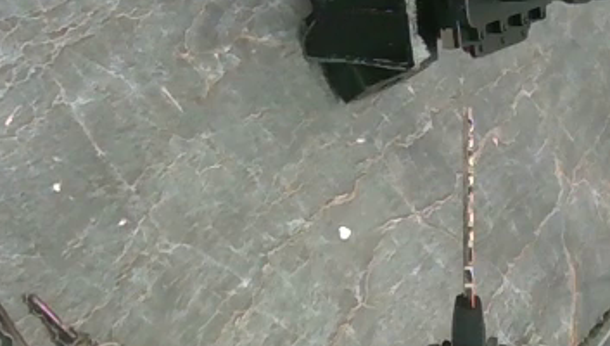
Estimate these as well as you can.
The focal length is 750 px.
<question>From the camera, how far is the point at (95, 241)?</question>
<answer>About 30.4 centimeters.</answer>
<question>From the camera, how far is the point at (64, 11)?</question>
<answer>About 32.7 centimeters.</answer>
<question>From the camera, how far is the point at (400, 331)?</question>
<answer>About 38.5 centimeters.</answer>
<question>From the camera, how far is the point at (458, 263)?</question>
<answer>About 43.0 centimeters.</answer>
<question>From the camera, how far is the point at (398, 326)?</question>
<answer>About 38.5 centimeters.</answer>
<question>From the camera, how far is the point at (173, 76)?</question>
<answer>About 34.9 centimeters.</answer>
